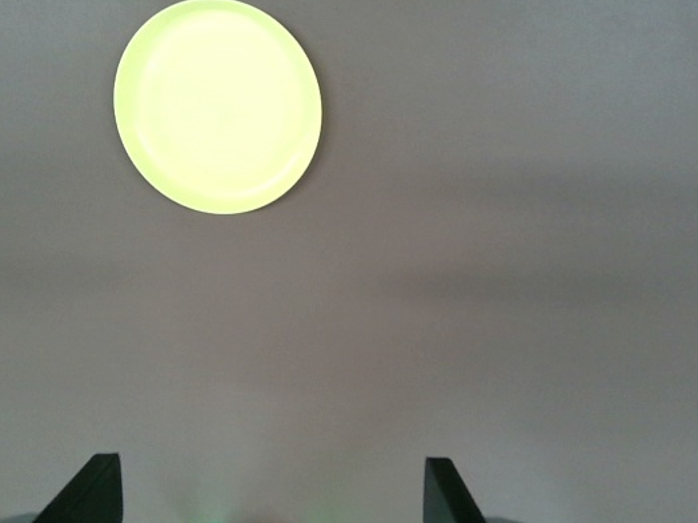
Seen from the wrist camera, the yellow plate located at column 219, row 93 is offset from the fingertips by 71 millimeters left.
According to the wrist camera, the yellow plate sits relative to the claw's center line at 195 millimeters up.
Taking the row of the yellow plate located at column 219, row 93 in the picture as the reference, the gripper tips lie below it.
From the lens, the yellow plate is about 466 millimeters away.
